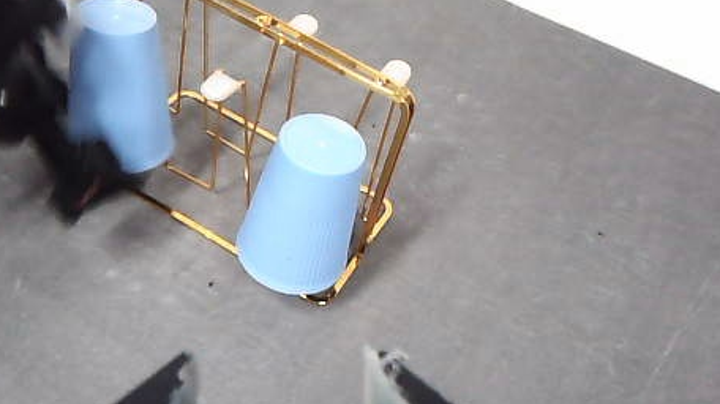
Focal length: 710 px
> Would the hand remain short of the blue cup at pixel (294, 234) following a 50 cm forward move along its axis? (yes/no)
No.
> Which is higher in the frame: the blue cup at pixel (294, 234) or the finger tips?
The blue cup at pixel (294, 234).
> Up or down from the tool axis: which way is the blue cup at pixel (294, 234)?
Down.
